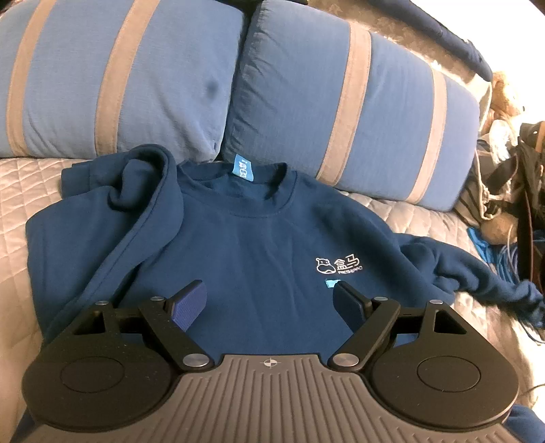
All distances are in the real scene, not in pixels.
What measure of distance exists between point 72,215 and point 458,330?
0.320 m

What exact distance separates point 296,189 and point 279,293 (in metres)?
0.181

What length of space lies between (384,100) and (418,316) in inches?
16.08

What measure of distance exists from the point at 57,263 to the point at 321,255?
0.294 meters

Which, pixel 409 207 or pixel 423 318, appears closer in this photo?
pixel 423 318

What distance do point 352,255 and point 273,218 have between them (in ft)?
0.380

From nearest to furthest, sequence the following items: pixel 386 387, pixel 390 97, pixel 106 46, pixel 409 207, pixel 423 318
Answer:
pixel 386 387 < pixel 423 318 < pixel 106 46 < pixel 390 97 < pixel 409 207

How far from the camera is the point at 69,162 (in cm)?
31.3

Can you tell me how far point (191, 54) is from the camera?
295 mm

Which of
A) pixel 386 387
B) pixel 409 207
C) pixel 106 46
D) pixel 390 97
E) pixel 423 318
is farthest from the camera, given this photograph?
pixel 409 207

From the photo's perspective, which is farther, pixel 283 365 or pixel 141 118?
pixel 141 118

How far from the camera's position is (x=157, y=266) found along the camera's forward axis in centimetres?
21.2

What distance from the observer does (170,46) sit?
0.909ft

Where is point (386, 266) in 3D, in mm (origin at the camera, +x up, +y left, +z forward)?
(-50, -146, 289)

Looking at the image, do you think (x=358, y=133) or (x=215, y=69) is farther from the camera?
(x=358, y=133)

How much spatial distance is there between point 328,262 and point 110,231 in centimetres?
25.0

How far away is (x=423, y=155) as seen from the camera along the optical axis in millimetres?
423

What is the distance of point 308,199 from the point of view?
0.374 meters

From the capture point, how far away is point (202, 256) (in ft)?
0.802

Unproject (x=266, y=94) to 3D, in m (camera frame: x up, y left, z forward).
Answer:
(0.201, 0.005, 0.345)

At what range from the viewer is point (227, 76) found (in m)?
0.336

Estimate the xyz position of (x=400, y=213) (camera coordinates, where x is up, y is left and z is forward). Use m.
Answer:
(0.025, -0.240, 0.421)

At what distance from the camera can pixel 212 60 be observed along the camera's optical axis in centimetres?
31.3
